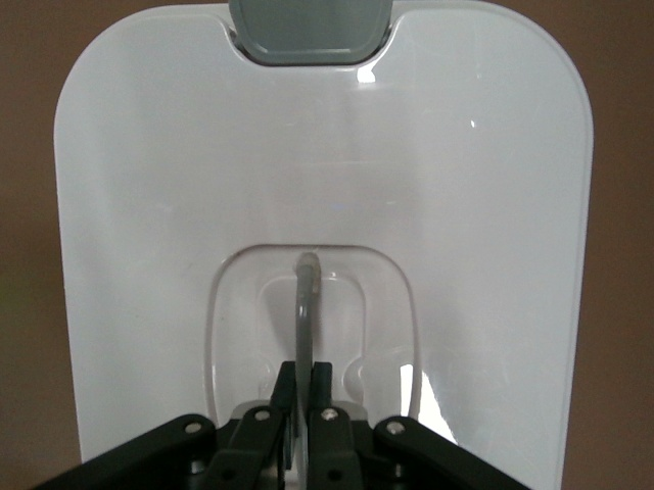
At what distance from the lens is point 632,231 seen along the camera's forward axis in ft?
1.365

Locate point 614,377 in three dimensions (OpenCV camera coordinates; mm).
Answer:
(320, 144, 441)

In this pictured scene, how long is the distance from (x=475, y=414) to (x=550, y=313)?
5.3 cm

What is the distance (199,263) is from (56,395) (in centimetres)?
51.0

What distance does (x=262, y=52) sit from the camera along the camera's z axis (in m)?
0.145

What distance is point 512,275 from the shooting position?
15.6 centimetres

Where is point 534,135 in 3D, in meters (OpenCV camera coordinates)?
(0.077, -0.043, 0.148)

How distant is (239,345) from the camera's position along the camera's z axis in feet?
0.565

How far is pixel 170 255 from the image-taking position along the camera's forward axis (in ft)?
0.543

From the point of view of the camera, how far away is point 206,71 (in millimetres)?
152

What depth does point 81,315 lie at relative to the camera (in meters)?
0.169

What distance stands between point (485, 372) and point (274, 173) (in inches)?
4.68

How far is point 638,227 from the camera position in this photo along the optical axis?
415 millimetres

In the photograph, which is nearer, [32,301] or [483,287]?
[483,287]

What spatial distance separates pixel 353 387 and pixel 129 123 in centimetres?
14.3

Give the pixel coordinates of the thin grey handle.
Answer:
(305, 306)

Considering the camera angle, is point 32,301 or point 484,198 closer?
point 484,198

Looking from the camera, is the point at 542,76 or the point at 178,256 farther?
the point at 178,256
